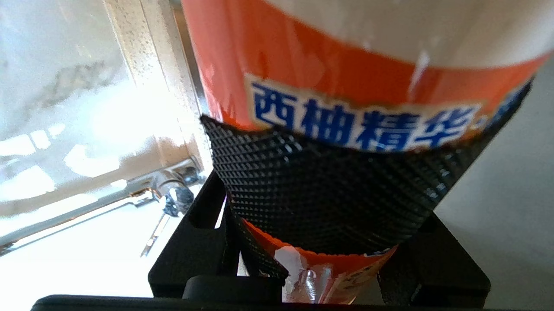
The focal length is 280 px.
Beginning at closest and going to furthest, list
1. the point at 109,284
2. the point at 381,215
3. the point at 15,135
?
the point at 381,215, the point at 15,135, the point at 109,284

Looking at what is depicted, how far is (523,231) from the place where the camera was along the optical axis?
293 mm

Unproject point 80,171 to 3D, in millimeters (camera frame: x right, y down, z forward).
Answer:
(-298, 20, 425)

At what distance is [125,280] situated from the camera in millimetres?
515

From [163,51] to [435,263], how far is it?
1.531 feet

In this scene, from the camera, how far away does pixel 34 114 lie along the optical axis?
0.380m

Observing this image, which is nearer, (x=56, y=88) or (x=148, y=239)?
(x=56, y=88)

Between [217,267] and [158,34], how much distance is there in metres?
0.444

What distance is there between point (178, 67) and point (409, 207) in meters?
0.376

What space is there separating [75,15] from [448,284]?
491 millimetres

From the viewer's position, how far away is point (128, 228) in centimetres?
49.4

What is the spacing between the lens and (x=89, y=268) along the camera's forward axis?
476 millimetres

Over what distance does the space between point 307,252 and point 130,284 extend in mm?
567

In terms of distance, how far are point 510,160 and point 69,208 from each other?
54.9 centimetres

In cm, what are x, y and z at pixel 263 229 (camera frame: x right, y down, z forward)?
(-0.4, 1.9, 7.7)

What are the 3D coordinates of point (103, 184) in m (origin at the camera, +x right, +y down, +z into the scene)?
(-0.274, 0.040, 0.443)

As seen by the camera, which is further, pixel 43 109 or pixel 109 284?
pixel 109 284

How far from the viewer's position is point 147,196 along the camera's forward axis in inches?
16.35

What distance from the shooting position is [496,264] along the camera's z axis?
0.331 metres

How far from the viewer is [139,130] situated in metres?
0.454

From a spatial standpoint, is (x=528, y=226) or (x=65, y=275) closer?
(x=528, y=226)

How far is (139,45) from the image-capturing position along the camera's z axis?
422mm

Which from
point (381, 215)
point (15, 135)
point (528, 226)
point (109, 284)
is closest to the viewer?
point (381, 215)
